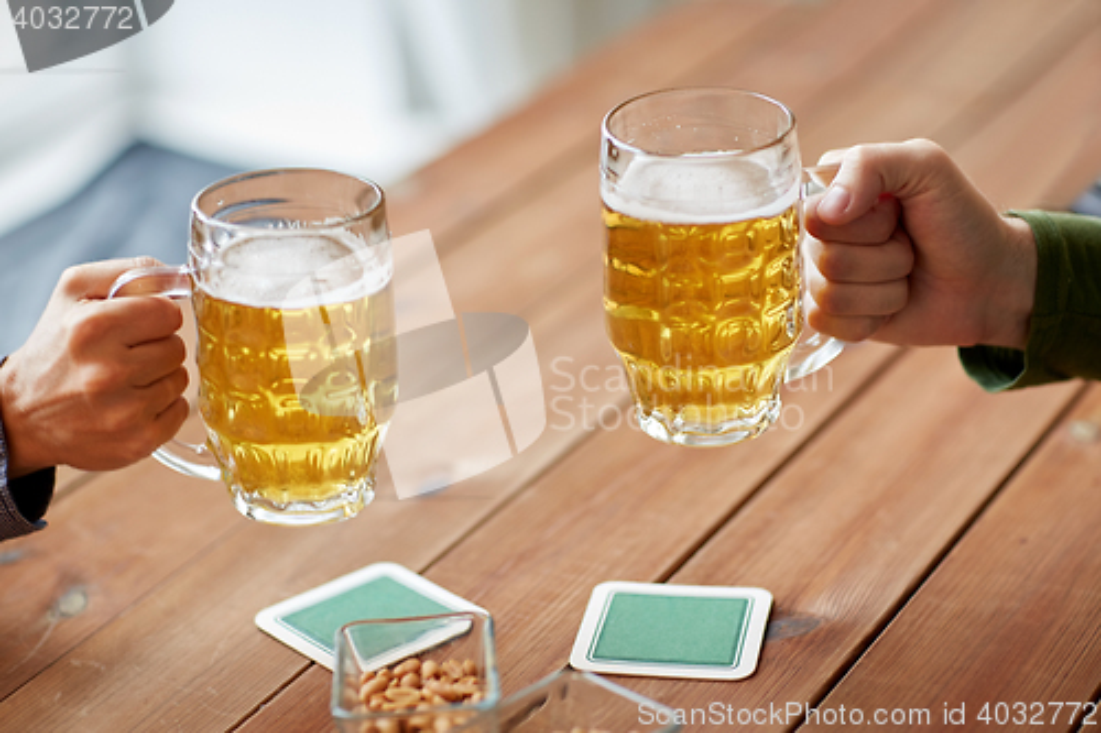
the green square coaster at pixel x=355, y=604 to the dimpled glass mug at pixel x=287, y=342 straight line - 184 mm
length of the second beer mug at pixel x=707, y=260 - 155 mm
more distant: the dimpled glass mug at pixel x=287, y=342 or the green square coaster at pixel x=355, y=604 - The green square coaster
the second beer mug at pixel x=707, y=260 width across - 85 mm
